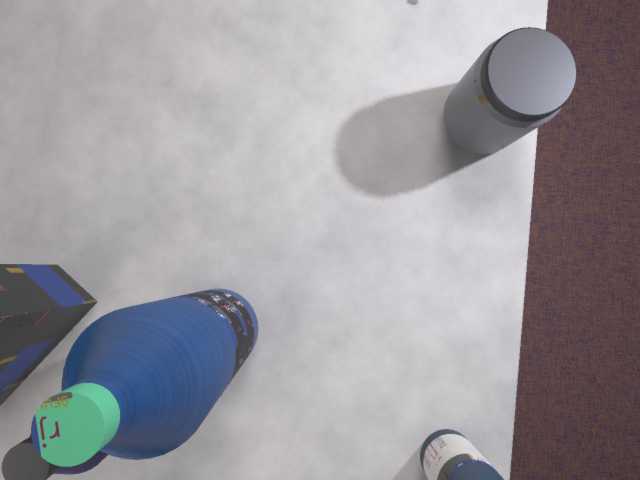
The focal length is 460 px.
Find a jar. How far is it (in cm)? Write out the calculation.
Location: (510, 90)
Opposite edges: (458, 144), (561, 41)
Span in the image = √((561 - 458)² + (144 - 41)²) = 146 px
True span ≈ 13.4 cm
Distance = focal length · true span / span in the image = 460 · 13.4 / 146 = 42.2 cm
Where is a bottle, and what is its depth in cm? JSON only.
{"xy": [145, 377], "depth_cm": 22.8}
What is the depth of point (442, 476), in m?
0.422
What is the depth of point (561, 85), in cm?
40.0
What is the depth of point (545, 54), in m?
0.402
